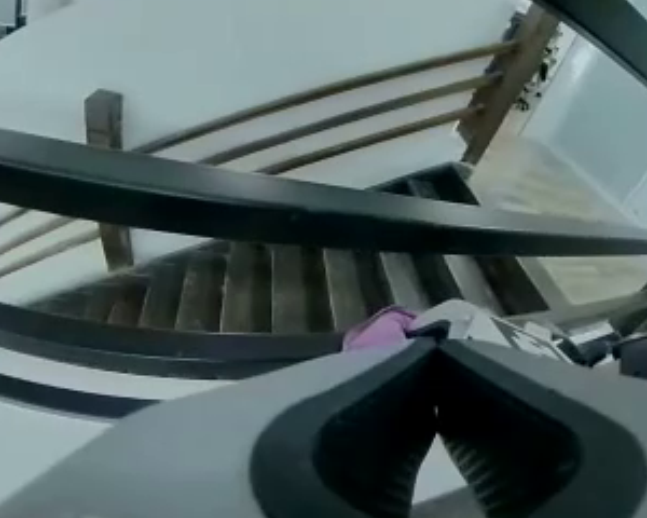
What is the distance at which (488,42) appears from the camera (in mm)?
1244

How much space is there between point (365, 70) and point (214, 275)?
1314 millimetres

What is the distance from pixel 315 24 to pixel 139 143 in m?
1.071

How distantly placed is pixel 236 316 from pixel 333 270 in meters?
0.500

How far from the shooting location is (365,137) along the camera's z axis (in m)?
1.611

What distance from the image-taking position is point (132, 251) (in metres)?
2.078

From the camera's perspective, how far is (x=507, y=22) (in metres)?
1.169

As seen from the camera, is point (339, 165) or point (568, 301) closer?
point (568, 301)

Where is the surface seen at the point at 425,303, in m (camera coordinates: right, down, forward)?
(0.410, 0.193, 1.314)

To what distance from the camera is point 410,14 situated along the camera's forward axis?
3.851 ft

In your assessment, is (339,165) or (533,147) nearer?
(339,165)

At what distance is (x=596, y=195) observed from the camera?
2.138 metres

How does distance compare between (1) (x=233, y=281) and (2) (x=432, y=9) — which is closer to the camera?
(2) (x=432, y=9)

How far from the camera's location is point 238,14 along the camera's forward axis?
3.906ft

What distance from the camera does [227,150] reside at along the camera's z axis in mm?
1642

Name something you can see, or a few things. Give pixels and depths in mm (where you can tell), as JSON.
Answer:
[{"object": "purple cloth", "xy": [374, 333]}, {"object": "wooden staircase", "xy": [253, 288], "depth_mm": 1713}]

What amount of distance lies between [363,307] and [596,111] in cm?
302.9

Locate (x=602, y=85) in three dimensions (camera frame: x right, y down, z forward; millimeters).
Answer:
(2660, -1631, 2065)
